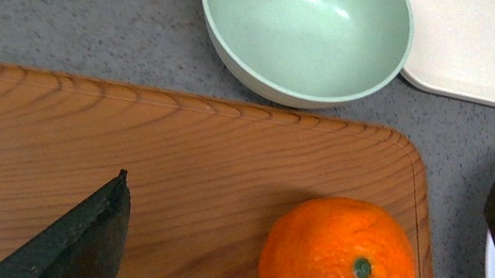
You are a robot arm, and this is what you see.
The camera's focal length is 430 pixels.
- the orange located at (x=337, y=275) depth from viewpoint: 179 millimetres
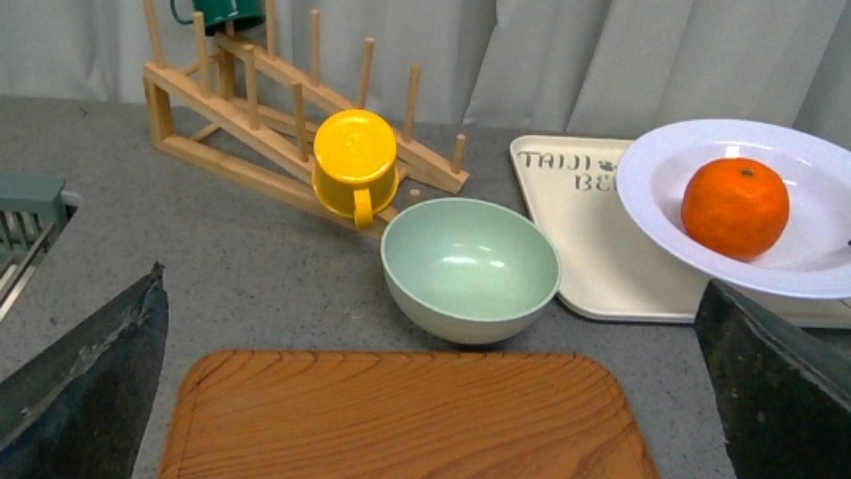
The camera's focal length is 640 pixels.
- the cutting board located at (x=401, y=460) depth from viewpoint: 388 millimetres
